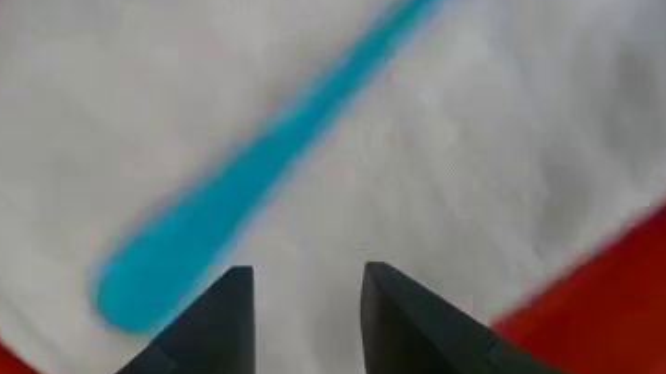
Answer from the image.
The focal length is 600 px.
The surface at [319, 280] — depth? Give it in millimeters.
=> 132 millimeters.
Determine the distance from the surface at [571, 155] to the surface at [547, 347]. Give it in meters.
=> 0.039 meters.
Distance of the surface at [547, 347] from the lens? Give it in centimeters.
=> 12.8 centimeters.
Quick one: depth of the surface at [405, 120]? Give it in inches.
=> 5.0 inches.
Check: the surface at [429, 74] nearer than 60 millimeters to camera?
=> No.
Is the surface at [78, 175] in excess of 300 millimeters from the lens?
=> No.
